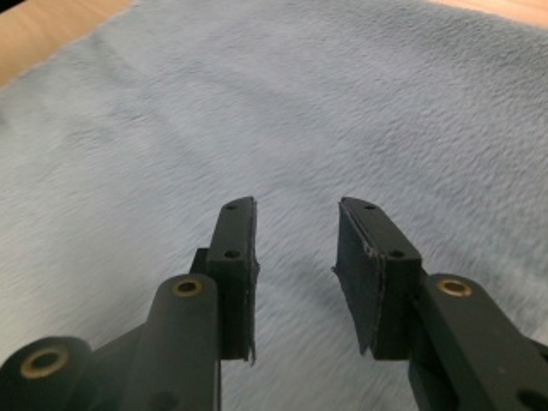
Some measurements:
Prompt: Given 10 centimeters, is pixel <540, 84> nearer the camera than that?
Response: No

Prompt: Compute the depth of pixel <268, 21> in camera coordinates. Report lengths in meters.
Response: The estimated depth of pixel <268, 21> from the camera is 0.282 meters.

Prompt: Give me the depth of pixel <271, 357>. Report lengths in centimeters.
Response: Pixel <271, 357> lies at roughly 13.7 centimeters from the camera.

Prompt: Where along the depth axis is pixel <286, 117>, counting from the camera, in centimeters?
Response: Pixel <286, 117> sits 21.4 centimeters from the camera.

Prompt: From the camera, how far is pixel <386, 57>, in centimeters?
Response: Pixel <386, 57> appears at a camera distance of 22.7 centimeters.

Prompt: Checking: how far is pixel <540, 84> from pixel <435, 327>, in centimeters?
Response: The distance of pixel <540, 84> from pixel <435, 327> is about 18.5 centimeters.

